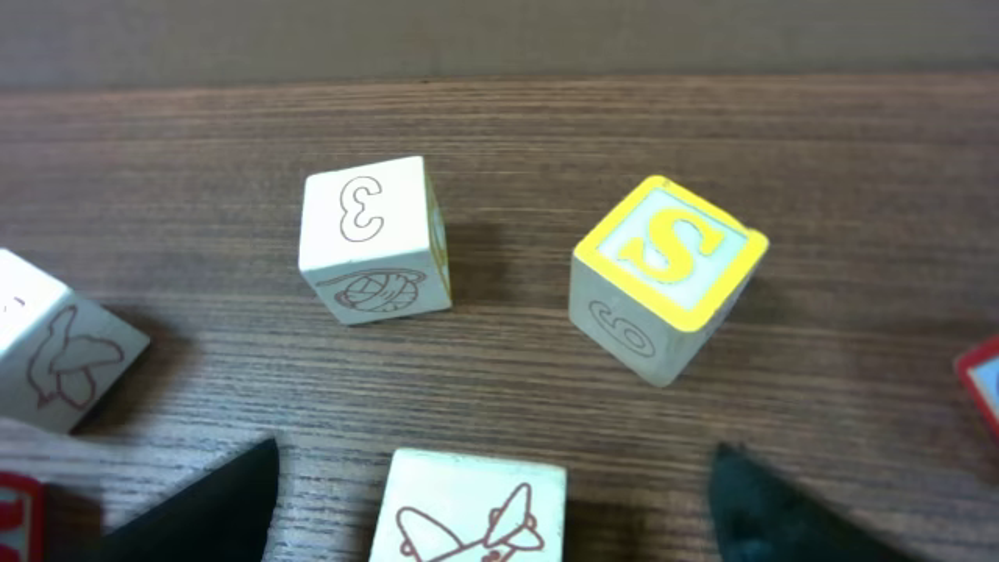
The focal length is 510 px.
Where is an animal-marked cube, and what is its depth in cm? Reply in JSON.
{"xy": [667, 256], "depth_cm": 10.4}
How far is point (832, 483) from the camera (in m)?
0.106
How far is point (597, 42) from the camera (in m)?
0.167
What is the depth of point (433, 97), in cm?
18.5
